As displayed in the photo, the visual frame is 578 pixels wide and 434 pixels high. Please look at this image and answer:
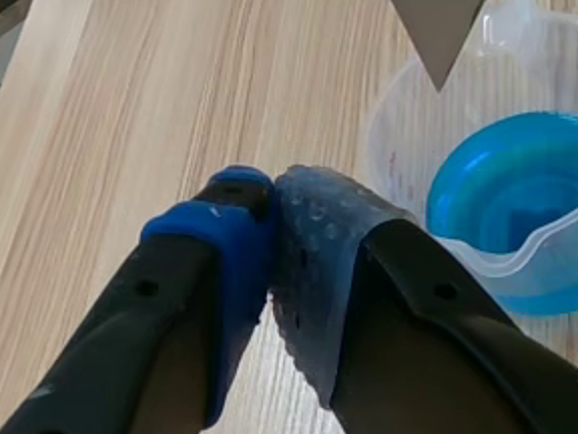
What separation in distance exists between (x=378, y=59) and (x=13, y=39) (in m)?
1.959

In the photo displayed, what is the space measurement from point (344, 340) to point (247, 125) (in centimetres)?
34.3

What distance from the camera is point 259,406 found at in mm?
356

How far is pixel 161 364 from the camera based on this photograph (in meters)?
0.083

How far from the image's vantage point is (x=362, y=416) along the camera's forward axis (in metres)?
0.109

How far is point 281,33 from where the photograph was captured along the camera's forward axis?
1.540ft

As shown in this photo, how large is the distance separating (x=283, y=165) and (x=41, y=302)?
166 millimetres

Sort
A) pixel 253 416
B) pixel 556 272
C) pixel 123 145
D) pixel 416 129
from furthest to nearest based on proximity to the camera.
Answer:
pixel 123 145 → pixel 253 416 → pixel 416 129 → pixel 556 272

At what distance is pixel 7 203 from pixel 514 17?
13.98 inches

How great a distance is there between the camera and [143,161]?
1.544ft

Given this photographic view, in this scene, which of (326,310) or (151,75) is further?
(151,75)

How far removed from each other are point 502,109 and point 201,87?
8.38 inches

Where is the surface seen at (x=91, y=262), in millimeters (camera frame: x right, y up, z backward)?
(-115, -26, -451)

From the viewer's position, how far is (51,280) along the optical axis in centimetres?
45.9

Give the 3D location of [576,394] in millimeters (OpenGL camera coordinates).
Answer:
(27, -17, -78)

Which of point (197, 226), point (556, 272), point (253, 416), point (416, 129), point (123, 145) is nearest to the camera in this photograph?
point (197, 226)

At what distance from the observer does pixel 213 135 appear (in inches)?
17.91

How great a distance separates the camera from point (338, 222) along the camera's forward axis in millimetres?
113

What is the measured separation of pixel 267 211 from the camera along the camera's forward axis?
4.80 inches

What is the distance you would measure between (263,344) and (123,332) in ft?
0.953

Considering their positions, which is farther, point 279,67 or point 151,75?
point 151,75

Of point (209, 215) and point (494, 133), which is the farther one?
point (494, 133)

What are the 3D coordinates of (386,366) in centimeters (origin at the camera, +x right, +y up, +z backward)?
(1.2, -1.9, -10.1)
